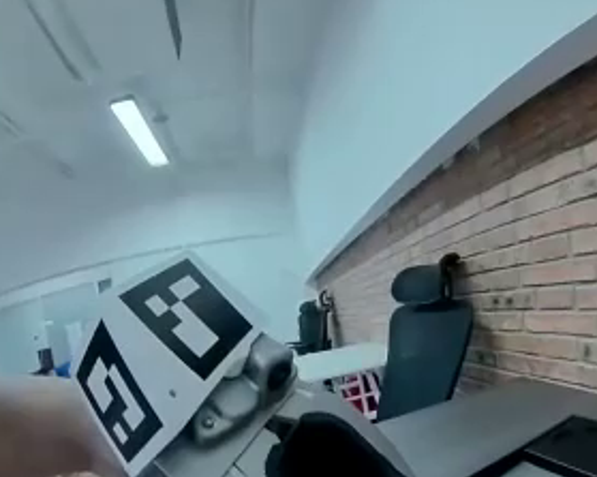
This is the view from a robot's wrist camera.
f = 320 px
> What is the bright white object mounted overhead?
It is a ceiling light.
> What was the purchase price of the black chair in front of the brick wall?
The photo cannot show that.
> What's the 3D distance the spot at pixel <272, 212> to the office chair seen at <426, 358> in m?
approx. 3.75 meters
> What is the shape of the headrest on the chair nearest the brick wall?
The headrest is a wide shape with rounded corners.
